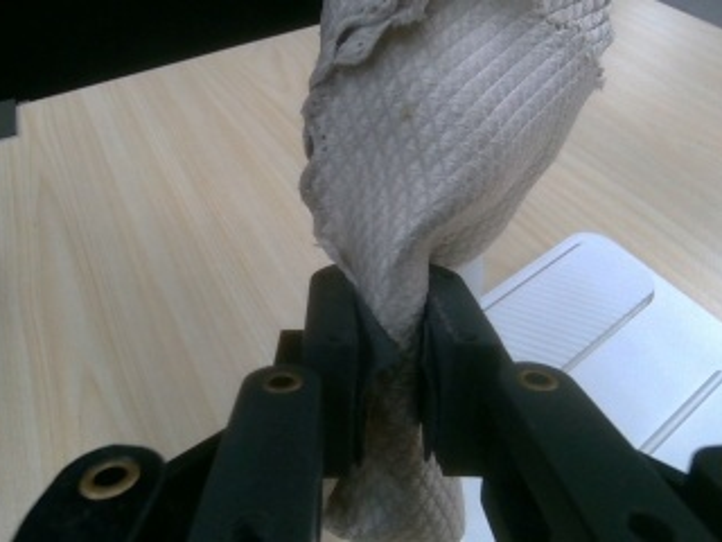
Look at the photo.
Say which is nearer to the lens: the spot at (702, 342) or the beige cloth at (447, 145). Looks like the beige cloth at (447, 145).
What depth would a depth sensor at the camera report for the spot at (159, 129)? Close to 12.5 in.
Which of the spot at (39, 468) and the spot at (716, 226) is at the greater distance from the camera? Looks like the spot at (716, 226).
Is the spot at (375, 425) at less than 1 in from the camera? Write 1 for yes and 0 for no. 0
How far are the beige cloth at (447, 145) and the spot at (39, 468) from each other? approx 7.7 in
